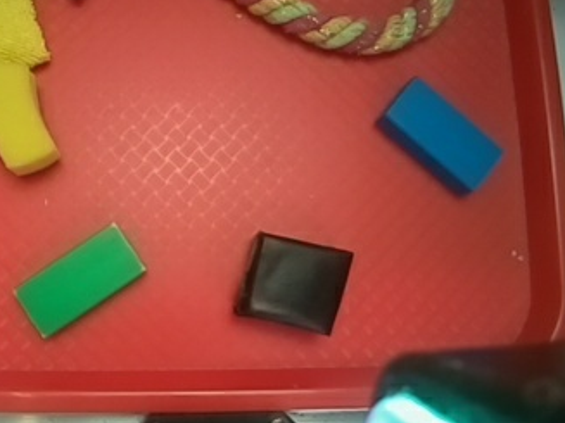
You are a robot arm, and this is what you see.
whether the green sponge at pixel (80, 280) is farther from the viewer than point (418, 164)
Nope.

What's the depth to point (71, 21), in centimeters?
Close to 29.0 centimeters.

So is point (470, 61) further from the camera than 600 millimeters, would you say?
Nope.

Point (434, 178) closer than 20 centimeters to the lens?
Nope.

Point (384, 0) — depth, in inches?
Its depth is about 12.9 inches.

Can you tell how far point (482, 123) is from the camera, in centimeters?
33.0 centimeters.

